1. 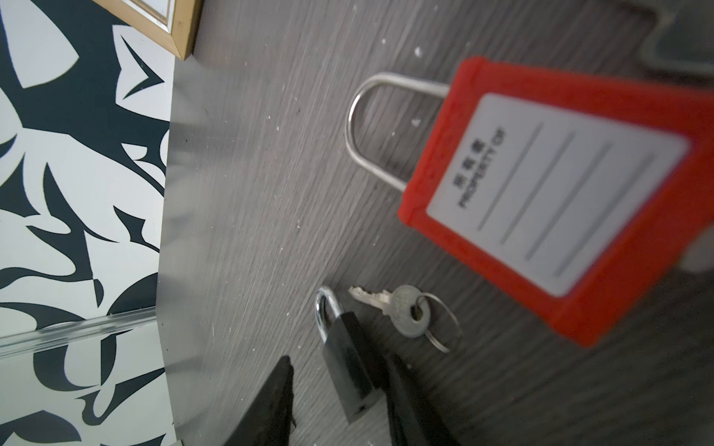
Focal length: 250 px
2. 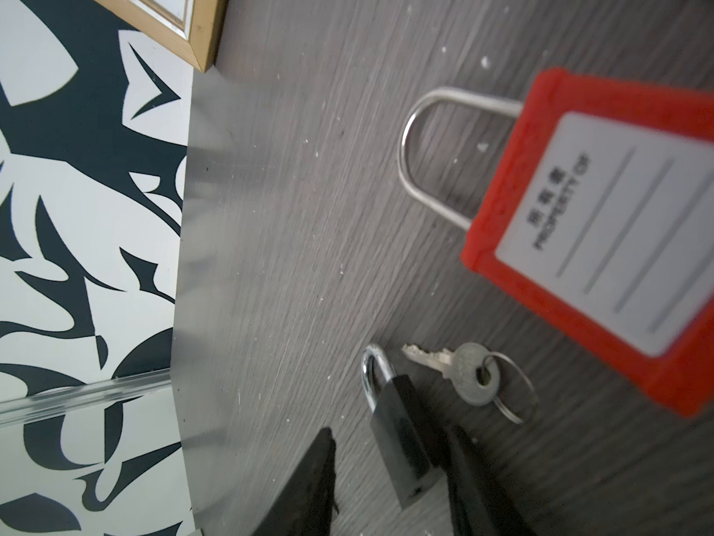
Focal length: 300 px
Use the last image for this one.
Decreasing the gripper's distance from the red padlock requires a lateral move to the right.
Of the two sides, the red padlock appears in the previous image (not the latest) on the right.
